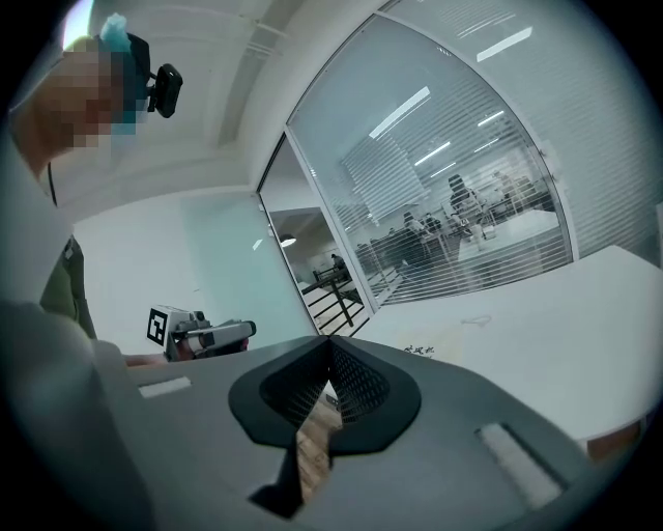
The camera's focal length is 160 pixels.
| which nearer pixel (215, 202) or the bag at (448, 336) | the bag at (448, 336) |
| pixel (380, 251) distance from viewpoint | 0.86 m |
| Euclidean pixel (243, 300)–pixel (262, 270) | 0.36 m |
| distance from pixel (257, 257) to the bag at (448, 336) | 1.65 m |
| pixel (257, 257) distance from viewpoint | 1.55 m |
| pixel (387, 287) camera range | 0.89 m |
